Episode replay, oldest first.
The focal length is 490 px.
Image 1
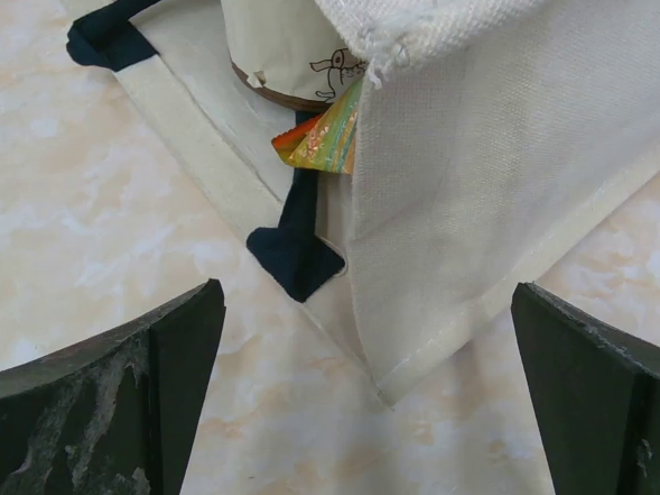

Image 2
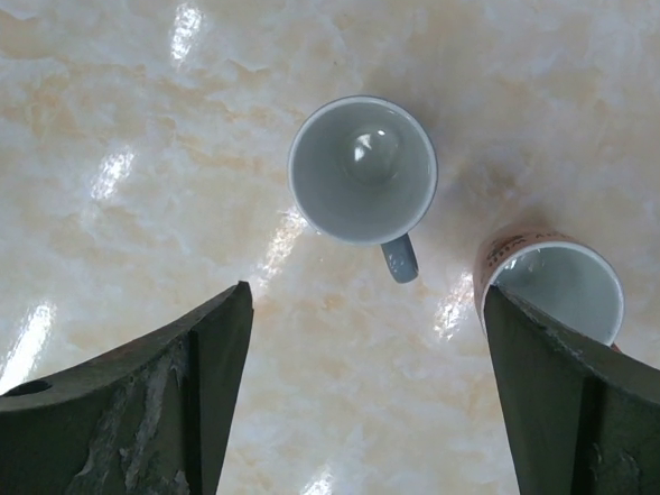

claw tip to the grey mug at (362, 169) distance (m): 0.166
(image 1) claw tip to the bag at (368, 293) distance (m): 0.006
